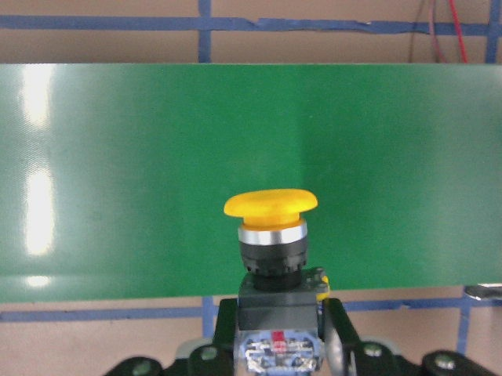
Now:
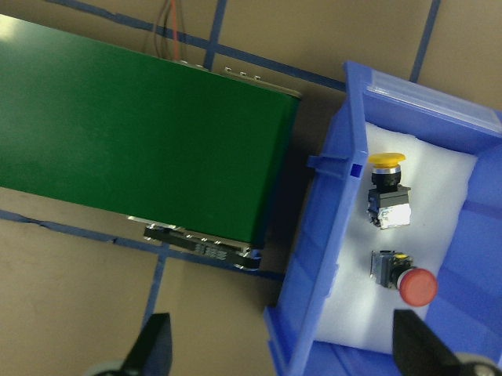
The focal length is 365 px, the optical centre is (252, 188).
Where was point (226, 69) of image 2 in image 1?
out of view
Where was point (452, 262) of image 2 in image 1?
out of view
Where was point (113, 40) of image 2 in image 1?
[371, 57]
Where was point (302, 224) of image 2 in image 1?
out of view
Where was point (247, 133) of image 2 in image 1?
out of view
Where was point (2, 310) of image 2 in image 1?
out of view
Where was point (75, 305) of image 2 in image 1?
out of view
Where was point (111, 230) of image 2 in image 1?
[402, 293]
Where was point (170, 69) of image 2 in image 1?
out of view
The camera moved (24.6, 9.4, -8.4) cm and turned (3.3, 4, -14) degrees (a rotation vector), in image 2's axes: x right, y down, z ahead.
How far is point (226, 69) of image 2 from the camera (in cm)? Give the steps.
Same point in image 1: out of view, so can't triangulate
Depth ≈ 40.3 cm
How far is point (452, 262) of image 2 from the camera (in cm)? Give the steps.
Same point in image 1: out of view, so can't triangulate
Depth ≈ 42.0 cm
